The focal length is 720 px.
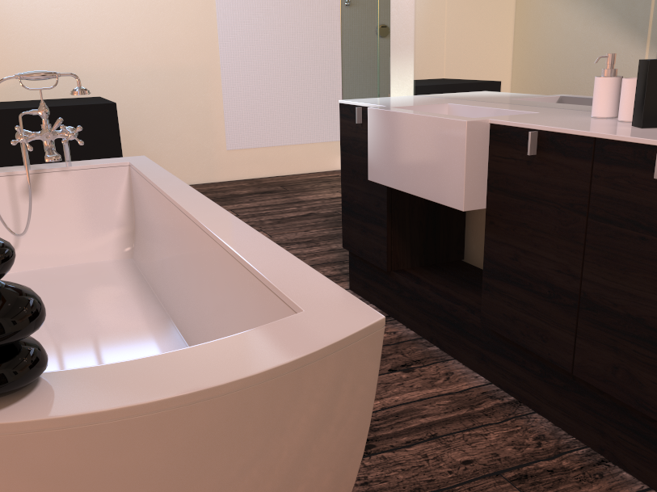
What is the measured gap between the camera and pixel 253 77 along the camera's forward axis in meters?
5.90

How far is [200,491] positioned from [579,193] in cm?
124

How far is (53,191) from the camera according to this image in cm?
270

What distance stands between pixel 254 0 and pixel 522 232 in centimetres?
434

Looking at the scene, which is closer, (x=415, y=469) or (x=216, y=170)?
(x=415, y=469)

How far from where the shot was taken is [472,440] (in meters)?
2.02

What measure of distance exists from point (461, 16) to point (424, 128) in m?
0.73

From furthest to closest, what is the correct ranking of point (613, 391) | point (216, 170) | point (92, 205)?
point (216, 170) → point (92, 205) → point (613, 391)

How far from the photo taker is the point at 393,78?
333cm

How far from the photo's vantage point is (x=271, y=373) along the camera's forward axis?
0.96 metres

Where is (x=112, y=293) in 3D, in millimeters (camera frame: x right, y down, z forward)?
(-725, 160, 2381)

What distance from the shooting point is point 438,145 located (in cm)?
222

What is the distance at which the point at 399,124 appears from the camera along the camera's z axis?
2.42 m

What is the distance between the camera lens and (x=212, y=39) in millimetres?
5692

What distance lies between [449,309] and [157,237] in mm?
1030

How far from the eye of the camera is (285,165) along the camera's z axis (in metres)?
6.21

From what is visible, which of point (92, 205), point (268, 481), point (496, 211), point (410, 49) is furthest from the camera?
point (410, 49)

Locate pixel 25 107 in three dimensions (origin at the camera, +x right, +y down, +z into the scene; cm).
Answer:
(-184, -85, 431)

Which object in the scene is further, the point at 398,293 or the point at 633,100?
the point at 398,293

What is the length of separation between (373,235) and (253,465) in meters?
1.92

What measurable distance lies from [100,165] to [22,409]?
2.04 meters

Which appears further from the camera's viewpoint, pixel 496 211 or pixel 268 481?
pixel 496 211

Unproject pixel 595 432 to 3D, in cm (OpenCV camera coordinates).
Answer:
(71, 50, 194)
